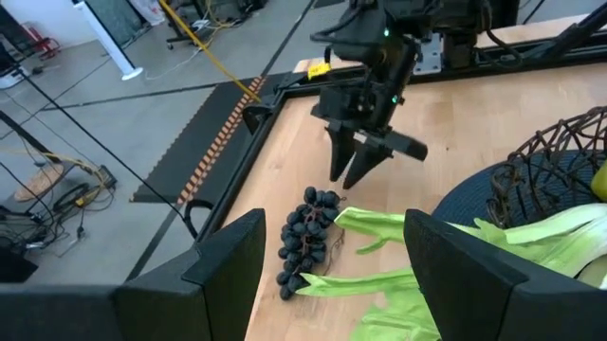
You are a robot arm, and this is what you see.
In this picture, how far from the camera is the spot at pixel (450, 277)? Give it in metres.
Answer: Roughly 0.077 metres.
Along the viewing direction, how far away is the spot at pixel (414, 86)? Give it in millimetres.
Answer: Roughly 588 millimetres from the viewpoint.
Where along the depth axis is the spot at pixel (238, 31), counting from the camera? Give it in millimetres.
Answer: The spot at pixel (238, 31) sits about 4044 millimetres away.
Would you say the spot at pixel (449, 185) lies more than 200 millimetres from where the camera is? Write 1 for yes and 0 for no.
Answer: 1
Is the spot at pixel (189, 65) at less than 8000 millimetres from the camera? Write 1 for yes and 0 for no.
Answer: 1
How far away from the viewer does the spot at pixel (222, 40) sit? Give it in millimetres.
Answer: Looks like 4000 millimetres.
